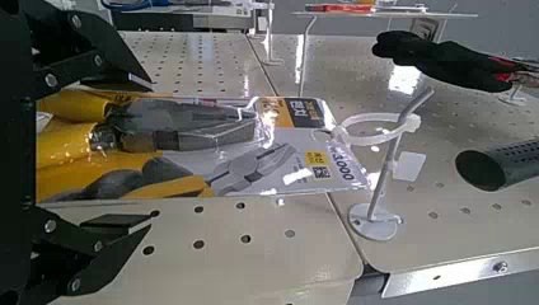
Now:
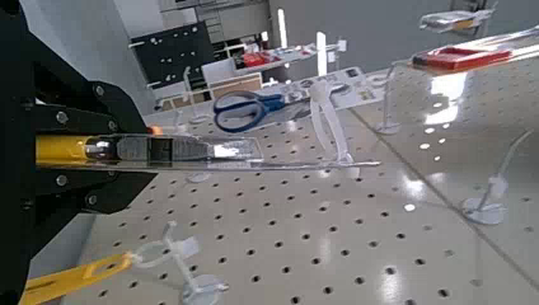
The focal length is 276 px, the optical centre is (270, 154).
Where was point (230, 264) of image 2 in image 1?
hidden
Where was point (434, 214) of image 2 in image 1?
hidden
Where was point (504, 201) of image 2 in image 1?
hidden
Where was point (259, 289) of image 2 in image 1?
hidden
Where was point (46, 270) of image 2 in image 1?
out of view
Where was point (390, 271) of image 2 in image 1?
hidden
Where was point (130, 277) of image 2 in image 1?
out of view
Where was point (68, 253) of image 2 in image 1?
out of view
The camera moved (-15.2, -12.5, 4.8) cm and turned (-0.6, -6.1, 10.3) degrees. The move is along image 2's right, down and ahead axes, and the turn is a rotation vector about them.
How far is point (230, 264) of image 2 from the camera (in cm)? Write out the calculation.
Match in image 1: hidden, so can't triangulate
Depth: about 26.6 cm
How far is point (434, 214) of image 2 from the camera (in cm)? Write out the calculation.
Match in image 1: hidden, so can't triangulate
Depth: about 28.0 cm
